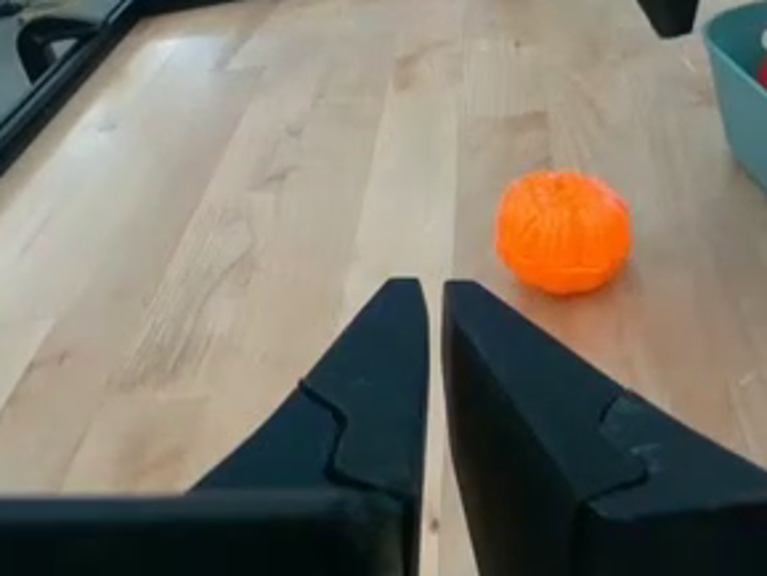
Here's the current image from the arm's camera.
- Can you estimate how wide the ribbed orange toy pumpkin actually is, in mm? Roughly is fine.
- 51 millimetres
